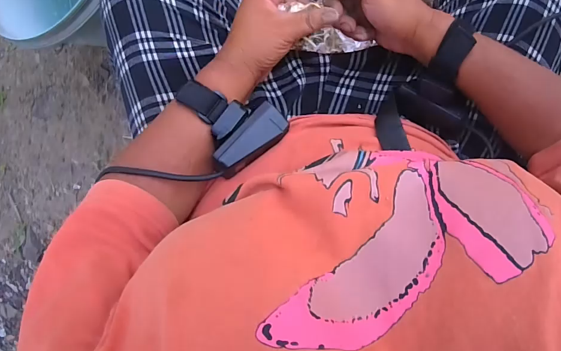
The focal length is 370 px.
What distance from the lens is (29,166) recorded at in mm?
852

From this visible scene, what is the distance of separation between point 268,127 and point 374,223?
0.442 feet

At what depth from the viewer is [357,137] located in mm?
304

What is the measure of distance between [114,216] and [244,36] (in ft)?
0.611

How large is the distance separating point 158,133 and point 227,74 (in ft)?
0.259

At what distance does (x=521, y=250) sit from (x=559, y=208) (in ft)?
0.160

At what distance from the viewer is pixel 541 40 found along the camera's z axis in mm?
284

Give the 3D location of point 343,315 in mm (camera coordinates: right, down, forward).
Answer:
(32, 74, 183)

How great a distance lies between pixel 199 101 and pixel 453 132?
233 mm

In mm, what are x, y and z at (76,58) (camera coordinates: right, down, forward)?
(-508, -265, 778)

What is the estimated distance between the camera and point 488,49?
10.49 inches

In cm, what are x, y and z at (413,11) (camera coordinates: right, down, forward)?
(11.7, -13.9, 28.5)

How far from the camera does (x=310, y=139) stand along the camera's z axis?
0.311 meters

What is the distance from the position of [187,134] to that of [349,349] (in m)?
0.206

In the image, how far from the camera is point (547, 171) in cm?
24.7

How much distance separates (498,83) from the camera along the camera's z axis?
10.35 inches

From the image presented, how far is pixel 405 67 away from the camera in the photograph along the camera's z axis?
375 mm

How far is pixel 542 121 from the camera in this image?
0.243m
